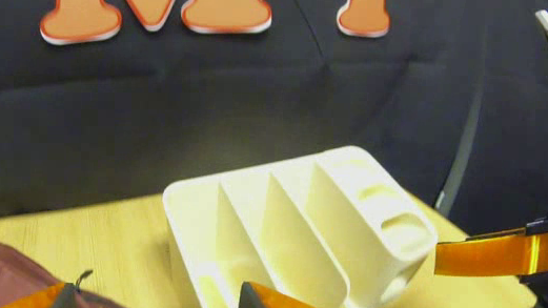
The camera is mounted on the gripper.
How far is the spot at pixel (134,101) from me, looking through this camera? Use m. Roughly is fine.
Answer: approximately 0.50 m
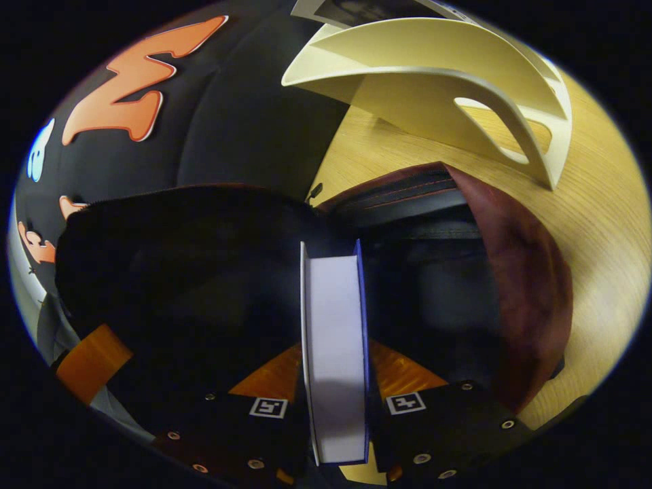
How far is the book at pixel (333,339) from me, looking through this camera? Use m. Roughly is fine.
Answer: approximately 0.10 m
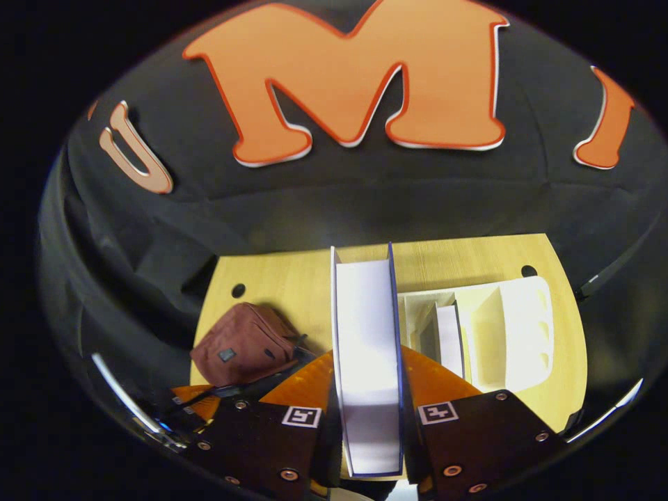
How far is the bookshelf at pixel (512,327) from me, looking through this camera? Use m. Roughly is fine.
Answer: approximately 0.26 m
